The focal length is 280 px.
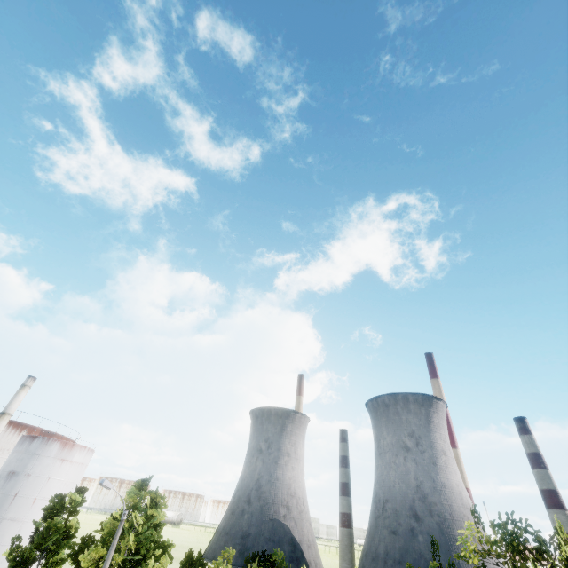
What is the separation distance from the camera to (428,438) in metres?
77.9

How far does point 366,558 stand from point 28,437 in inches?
3045

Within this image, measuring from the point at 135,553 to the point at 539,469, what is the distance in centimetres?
8983

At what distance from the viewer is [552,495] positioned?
6450cm

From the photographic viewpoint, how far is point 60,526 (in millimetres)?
26703

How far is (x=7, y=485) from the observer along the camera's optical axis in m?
46.9

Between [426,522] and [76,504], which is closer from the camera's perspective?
[76,504]

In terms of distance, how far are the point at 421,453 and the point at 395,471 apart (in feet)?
27.7

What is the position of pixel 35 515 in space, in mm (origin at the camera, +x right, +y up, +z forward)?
(-40669, -37905, 46562)

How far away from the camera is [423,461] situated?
73.9 meters

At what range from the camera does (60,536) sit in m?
26.2

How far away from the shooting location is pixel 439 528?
63219 millimetres

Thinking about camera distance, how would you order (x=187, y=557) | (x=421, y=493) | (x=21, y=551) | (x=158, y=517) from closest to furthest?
(x=187, y=557), (x=158, y=517), (x=21, y=551), (x=421, y=493)

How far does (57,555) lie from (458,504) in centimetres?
7961

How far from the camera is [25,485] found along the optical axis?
1864 inches

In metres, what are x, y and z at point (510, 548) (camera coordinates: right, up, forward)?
(8.54, -9.98, 10.70)

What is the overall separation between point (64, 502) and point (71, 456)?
1254 inches

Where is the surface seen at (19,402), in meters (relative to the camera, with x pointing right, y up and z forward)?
(-46.26, -20.69, 49.59)

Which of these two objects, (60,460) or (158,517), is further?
(60,460)

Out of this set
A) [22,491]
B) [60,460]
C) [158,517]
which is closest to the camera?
[158,517]

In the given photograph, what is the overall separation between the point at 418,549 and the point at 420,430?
25895 millimetres

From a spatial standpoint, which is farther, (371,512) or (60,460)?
(371,512)

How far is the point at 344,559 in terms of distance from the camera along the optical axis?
259 ft
